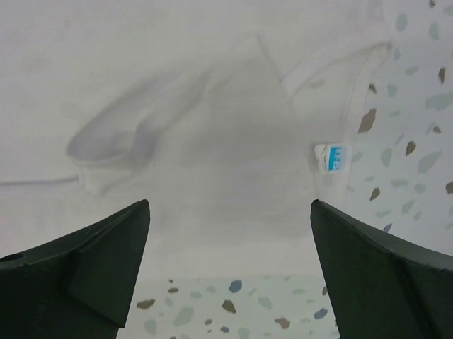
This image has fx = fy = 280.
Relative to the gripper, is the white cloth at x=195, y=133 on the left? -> yes
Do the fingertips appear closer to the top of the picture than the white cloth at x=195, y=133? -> no
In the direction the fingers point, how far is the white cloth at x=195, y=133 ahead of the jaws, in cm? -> 8.2
